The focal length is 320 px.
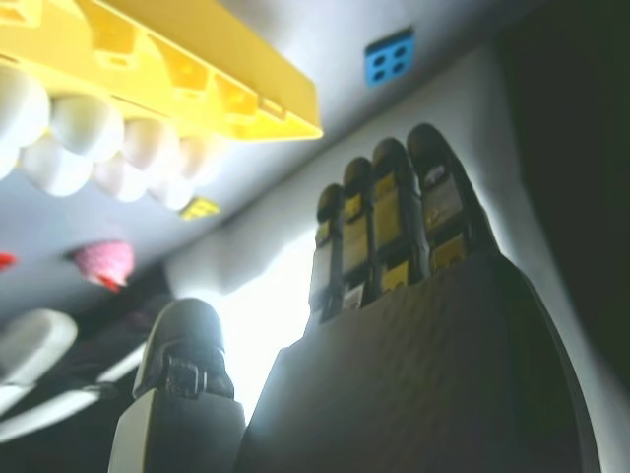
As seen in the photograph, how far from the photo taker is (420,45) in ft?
0.981

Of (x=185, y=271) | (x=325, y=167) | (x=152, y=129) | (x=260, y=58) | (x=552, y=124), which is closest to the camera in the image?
(x=260, y=58)

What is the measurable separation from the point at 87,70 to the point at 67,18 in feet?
0.077

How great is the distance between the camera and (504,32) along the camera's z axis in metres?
0.331

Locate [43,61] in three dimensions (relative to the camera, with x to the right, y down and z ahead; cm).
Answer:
(-13.6, -8.6, 14.5)

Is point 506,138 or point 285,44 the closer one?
point 285,44

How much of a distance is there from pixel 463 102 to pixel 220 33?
0.286m

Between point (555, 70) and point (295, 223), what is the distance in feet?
1.109

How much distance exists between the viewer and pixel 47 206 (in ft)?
0.984

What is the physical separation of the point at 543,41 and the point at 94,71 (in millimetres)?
391

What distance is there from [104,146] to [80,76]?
0.128ft

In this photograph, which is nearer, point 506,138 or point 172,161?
point 172,161

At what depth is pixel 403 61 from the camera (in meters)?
0.295

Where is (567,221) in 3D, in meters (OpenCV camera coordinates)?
(0.233, -0.024, 0.316)

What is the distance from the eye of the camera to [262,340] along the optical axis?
492 millimetres

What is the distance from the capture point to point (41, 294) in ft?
1.619

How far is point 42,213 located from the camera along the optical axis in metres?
0.308

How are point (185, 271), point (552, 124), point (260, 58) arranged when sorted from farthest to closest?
point (185, 271), point (552, 124), point (260, 58)

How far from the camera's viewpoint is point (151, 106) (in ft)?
0.652

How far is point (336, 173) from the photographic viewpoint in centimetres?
41.3

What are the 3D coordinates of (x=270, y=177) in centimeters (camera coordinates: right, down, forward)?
(-8.5, -9.1, 42.7)

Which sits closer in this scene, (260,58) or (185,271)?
(260,58)

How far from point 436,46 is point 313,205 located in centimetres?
22.4
